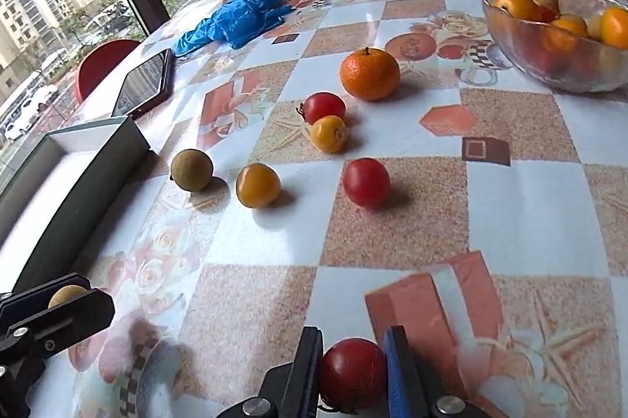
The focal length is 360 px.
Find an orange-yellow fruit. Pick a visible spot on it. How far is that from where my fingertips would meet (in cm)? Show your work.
Where the fingertips would meet: pixel (353, 347), depth ≈ 12.9 cm
Orange-yellow fruit: pixel (257, 183), depth ≈ 17.1 cm
Forward = object depth - fingertip depth = 17.1 - 12.9 = 4.2 cm
Right of the fingertips ≈ -4.7 cm
Down from the fingertips ≈ -6.9 cm
Straight-line distance = √(forward² + right² + down²) = √(4.2² + (-4.7)² + (-6.9)²) = 9.3 cm
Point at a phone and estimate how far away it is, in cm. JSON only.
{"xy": [147, 85], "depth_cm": 32.7}
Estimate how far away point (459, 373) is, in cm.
12.0
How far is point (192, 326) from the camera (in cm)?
15.4
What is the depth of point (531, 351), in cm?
11.7
